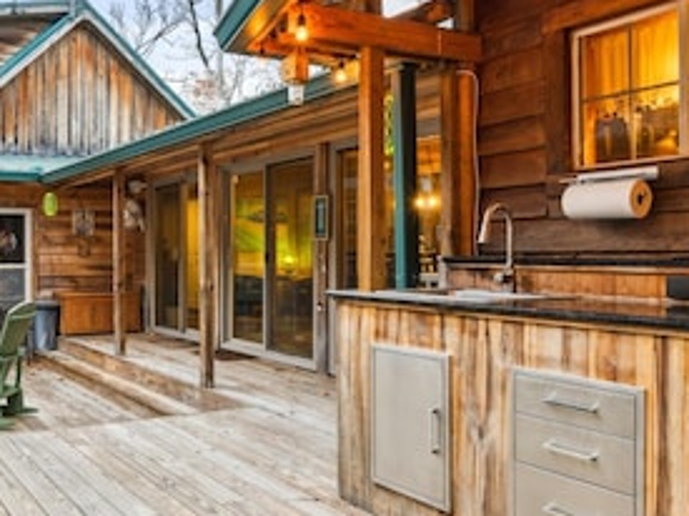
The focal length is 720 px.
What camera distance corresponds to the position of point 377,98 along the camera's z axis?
387 centimetres

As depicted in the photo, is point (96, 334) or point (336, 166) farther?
point (96, 334)

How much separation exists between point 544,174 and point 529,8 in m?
0.88

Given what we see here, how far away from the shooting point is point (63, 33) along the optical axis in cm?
985

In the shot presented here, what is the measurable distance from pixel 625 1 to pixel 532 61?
52cm

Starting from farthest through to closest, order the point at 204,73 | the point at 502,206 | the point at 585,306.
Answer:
the point at 204,73, the point at 502,206, the point at 585,306

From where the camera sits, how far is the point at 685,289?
339 centimetres

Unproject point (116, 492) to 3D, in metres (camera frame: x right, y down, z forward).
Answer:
(-1.13, 1.15, 3.42)

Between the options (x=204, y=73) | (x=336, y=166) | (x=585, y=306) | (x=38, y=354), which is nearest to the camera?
(x=585, y=306)

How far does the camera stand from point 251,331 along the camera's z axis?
7.66 metres

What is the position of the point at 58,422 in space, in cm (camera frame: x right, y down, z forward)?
(-201, 116, 479)

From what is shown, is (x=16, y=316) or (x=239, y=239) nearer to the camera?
(x=16, y=316)

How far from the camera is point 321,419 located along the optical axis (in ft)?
16.4

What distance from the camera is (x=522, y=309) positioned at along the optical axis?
2.77m

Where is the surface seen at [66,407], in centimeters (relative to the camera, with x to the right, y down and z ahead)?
(-216, 116, 530)

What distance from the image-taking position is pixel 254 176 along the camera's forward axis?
757 centimetres

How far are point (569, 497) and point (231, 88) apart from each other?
13054mm

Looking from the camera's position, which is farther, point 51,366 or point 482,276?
point 51,366

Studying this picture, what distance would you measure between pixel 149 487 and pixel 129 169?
15.4 ft

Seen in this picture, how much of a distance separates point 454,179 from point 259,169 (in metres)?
3.44

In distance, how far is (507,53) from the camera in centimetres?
424

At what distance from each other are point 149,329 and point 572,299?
273 inches

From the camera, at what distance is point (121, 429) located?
4.62 metres
